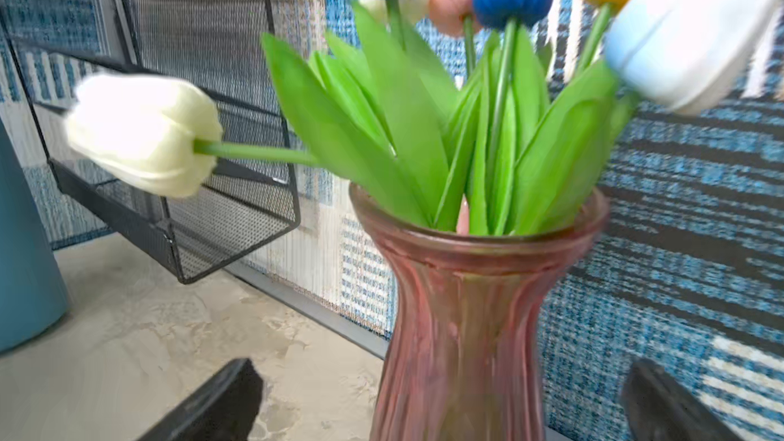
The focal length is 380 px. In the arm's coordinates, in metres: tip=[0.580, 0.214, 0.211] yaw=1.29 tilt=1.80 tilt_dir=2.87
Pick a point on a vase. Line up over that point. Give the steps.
Vase: pixel (463, 332)
Spot straight below the gripper: below the picture
Offset right in the picture ≈ 0.011 m
Offset up in the picture ≈ 0.043 m
Picture right, in the arm's axes = (cos(yaw), sin(yaw)) = (cos(1.29), sin(1.29)) = (0.277, 0.961)
Picture up, in the arm's axes = (-sin(yaw), cos(yaw)) = (-0.961, 0.277)
Move = offset right × picture right + offset up × picture up = 0.011 × (0.277, 0.961) + 0.043 × (-0.961, 0.277) = (-0.038, 0.022) m
New position = tip + move = (0.580, 0.214) + (-0.038, 0.022) = (0.542, 0.236) m
Distance to move = √((-0.038)² + 0.022²) = 0.044 m
Lined up to begin with (within 0.02 m)? 0.044 ≥ 0.02, so no
